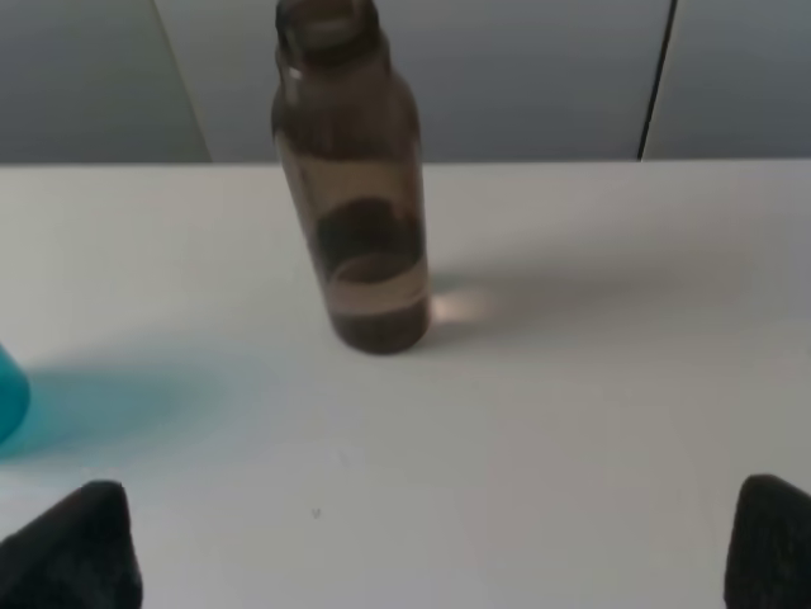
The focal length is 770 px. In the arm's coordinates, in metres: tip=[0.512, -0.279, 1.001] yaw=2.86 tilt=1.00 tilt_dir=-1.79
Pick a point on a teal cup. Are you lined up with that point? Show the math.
Teal cup: pixel (10, 395)
Where the gripper would land if lowered vertically: below the image
Error right in the image ≈ -0.235 m
Error up in the image ≈ 0.162 m
Image right, in the arm's axes = (cos(yaw), sin(yaw)) = (cos(2.86), sin(2.86)) = (-0.961, 0.278)
Image up, in the arm's axes = (-sin(yaw), cos(yaw)) = (-0.278, -0.961)
Move = error right × image right + error up × image up = -0.235 × (-0.961, 0.278) + 0.162 × (-0.278, -0.961) = (0.181, -0.221) m
New position = tip + move = (0.512, -0.279) + (0.181, -0.221) = (0.693, -0.500) m
Distance to move = √(0.181² + (-0.221)²) = 0.286 m
Lined up (within 0.02 m)? 0.286 ≥ 0.02, so no
